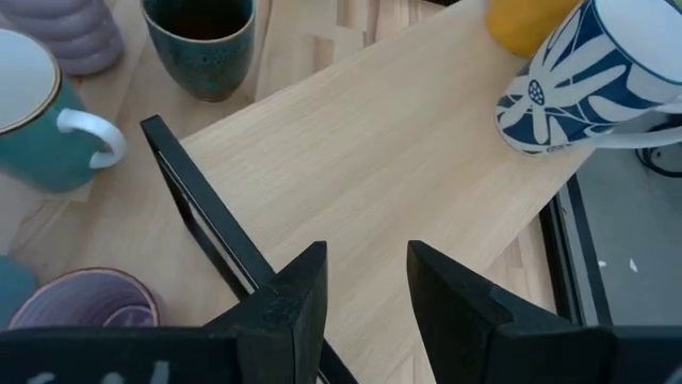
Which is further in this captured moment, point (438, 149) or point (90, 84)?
point (90, 84)

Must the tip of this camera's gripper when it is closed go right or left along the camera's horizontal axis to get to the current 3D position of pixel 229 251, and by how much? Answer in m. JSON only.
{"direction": "left", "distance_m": 0.068}

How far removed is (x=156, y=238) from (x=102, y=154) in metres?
0.093

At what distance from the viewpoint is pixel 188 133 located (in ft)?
1.260

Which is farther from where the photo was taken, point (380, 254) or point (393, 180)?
point (393, 180)

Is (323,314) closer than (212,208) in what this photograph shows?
Yes

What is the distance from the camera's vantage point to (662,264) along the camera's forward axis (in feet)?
5.372

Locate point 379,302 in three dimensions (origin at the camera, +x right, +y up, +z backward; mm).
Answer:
(26, -69, -220)

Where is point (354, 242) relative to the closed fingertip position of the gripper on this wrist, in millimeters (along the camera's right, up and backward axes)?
(0, -13, -122)

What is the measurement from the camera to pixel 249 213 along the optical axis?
21.9 cm

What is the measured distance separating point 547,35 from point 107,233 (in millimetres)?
457

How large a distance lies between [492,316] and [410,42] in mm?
303

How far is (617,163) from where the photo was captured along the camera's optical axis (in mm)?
1815

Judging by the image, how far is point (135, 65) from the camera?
1.312ft

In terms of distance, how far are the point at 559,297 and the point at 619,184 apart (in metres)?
1.802

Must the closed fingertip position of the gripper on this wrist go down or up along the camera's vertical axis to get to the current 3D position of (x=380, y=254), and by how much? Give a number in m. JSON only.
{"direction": "down", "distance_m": 0.022}

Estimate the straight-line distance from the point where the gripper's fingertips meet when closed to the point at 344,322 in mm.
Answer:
117

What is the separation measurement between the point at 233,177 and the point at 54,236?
220 mm

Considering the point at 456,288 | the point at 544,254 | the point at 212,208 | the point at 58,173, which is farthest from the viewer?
the point at 544,254

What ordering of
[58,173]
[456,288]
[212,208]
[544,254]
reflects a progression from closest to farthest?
1. [456,288]
2. [212,208]
3. [58,173]
4. [544,254]

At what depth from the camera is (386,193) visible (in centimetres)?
25.1

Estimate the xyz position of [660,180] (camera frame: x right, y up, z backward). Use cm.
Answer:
(172.8, 7.5, -184.2)

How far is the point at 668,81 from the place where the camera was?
19.8 centimetres

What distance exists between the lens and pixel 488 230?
26.1cm

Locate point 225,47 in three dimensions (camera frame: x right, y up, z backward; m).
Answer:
(-0.103, 0.133, -0.312)

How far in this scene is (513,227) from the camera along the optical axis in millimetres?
269

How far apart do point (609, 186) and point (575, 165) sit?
72.34 inches
